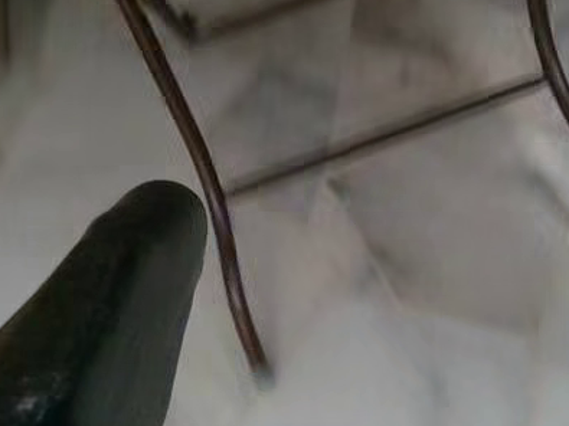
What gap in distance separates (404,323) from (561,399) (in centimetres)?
19.8

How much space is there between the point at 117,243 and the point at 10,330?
1.8 cm

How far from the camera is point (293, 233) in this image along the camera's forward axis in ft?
2.634

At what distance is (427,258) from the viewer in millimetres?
745

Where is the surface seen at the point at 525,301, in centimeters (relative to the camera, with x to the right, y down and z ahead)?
(29.3, 10.8, 69.2)

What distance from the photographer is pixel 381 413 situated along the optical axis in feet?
2.232

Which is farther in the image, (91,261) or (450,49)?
(450,49)

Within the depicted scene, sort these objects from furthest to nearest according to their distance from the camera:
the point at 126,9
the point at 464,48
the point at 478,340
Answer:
the point at 464,48 > the point at 478,340 > the point at 126,9

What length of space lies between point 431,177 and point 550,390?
30.8 cm

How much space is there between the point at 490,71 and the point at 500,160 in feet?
0.497

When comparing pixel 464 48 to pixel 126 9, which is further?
pixel 464 48

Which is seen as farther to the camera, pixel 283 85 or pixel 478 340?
pixel 283 85

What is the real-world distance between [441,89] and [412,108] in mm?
53

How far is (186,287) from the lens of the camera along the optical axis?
0.318ft

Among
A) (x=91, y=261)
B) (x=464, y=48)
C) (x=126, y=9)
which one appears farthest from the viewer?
(x=464, y=48)

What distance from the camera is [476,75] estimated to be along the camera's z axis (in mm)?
839

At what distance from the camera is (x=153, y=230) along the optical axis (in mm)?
87

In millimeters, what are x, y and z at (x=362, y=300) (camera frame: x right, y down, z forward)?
(99, 109, 742)

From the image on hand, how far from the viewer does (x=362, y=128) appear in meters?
0.850

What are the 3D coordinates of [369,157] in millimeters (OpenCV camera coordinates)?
(121, -80, 826)

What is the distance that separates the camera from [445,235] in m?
0.752

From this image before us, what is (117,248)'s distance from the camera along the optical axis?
8.0 cm
